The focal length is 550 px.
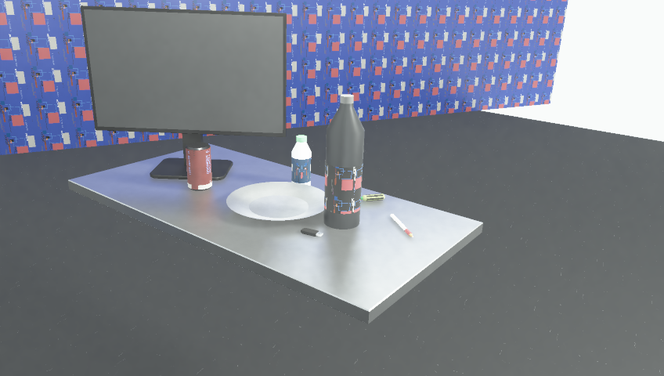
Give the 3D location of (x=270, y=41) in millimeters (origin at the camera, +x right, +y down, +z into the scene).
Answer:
(-171, -405, 1528)

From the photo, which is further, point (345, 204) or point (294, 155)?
point (294, 155)

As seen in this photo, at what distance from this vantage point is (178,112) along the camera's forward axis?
5.258 ft

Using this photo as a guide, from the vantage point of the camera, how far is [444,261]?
1226mm

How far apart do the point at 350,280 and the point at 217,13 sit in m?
0.856

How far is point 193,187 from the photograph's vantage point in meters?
1.505

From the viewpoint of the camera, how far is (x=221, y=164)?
169.4cm

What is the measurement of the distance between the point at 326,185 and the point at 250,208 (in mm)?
225

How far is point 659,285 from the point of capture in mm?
2401

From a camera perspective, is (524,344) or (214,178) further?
(524,344)

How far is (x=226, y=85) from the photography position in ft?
5.161

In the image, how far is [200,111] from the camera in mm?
1601

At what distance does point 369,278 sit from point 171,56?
88.4 cm

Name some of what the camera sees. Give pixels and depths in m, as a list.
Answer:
- bottle (344, 167): 1.252 m
- monitor (187, 74): 1.564 m
- plate (276, 200): 1.451 m

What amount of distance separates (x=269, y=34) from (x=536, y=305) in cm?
151.2

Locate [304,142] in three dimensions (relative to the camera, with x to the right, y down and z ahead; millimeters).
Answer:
(-75, -127, 1525)

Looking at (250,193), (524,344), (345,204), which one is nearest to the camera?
(345,204)

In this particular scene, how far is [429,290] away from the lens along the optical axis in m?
2.299
